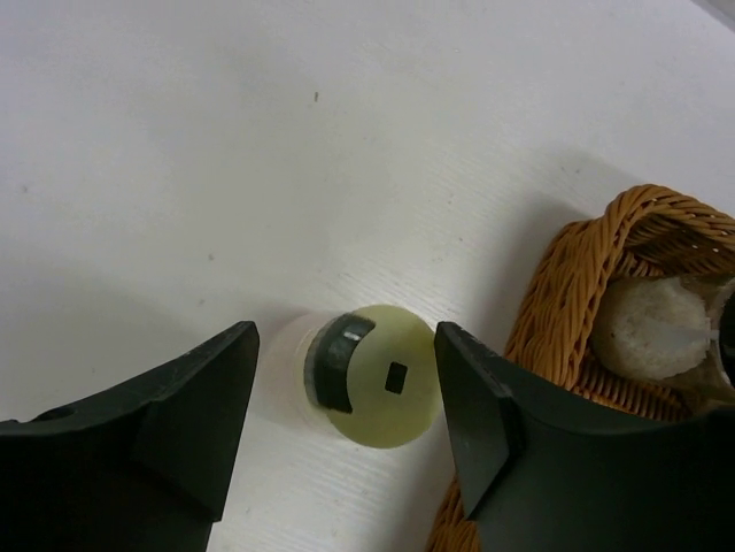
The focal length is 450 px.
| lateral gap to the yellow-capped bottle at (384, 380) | right by 1.3 centimetres |
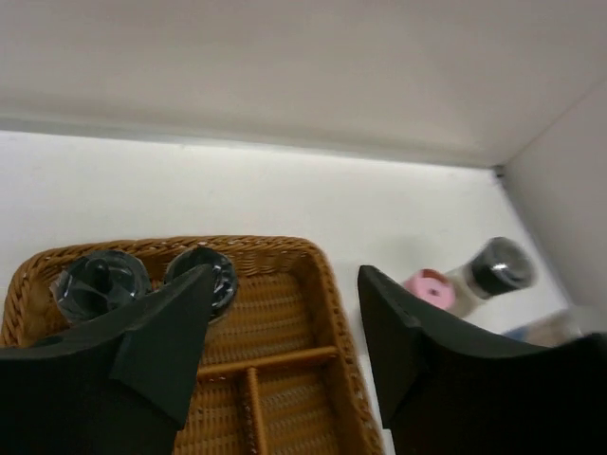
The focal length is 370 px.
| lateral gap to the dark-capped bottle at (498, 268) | right by 21.9 centimetres |
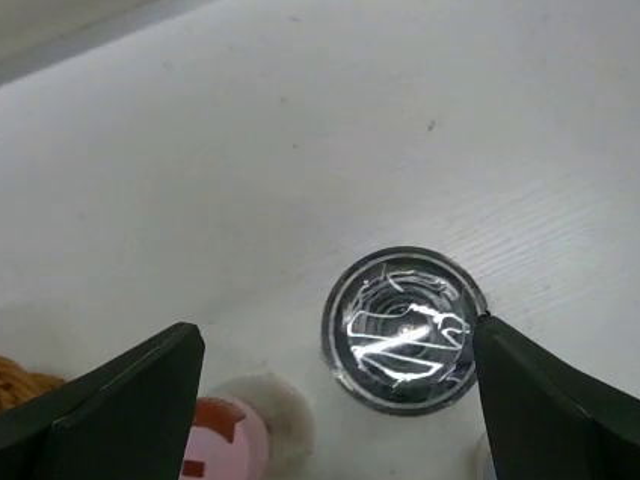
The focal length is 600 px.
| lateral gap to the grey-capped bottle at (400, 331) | right by 2.2 centimetres |
